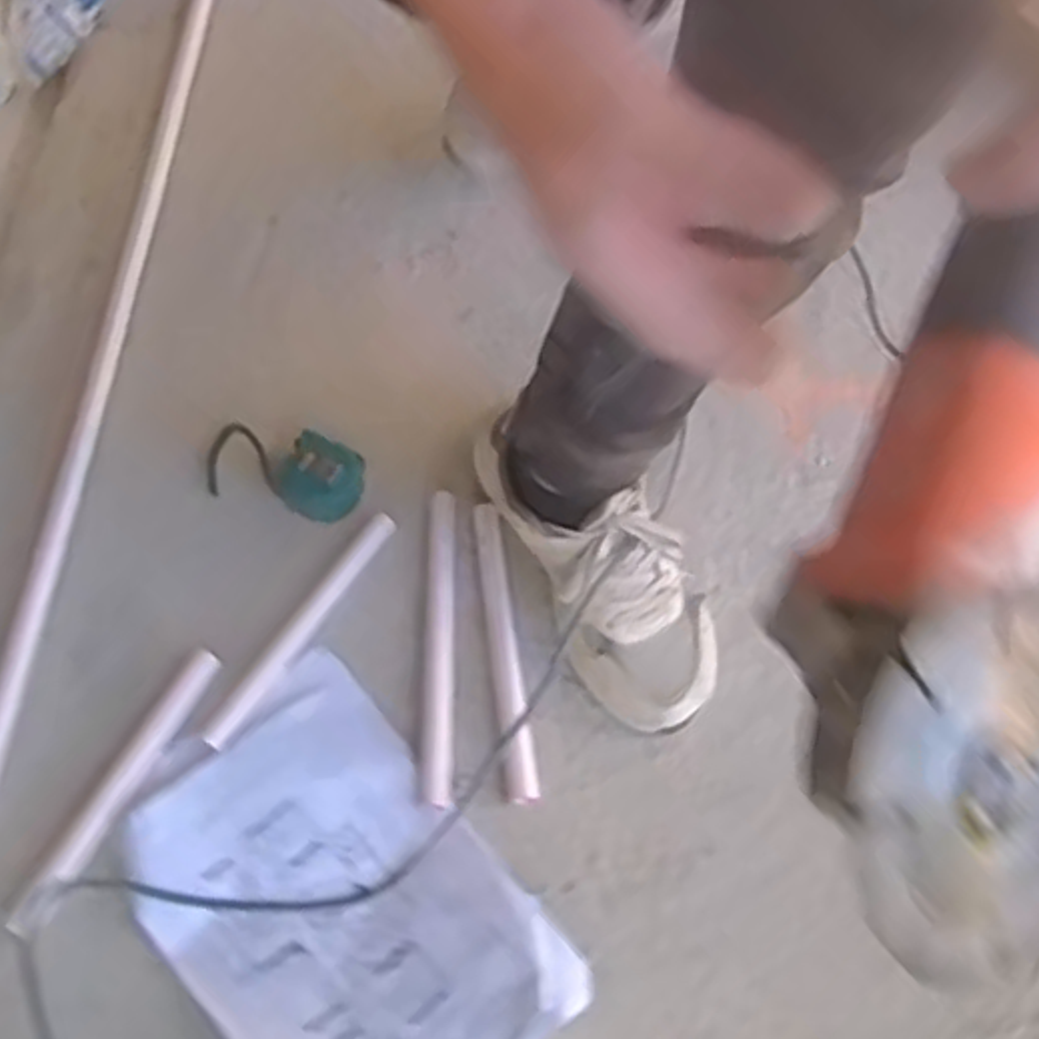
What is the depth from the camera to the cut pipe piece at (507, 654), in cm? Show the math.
Edge pixels: (488, 504), (524, 804)
True size parallel to the image plane: about 23.4 cm
Apparent size = sqrt((524 - 488)^2 + (804 - 504)^2) = 302 px
Focal length: about 1140 px
Depth = focal length * true size / apparent size = 1140 * 23.4 / 302 = 88.3 cm
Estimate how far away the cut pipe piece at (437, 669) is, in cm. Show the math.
Edge pixels: (439, 490), (435, 806)
True size parallel to the image plane: about 24.4 cm
Apparent size = sqrt((439 - 435)^2 + (806 - 490)^2) = 316 px
Depth = focal length * true size / apparent size = 1140 * 24.4 / 316 = 88.0 cm
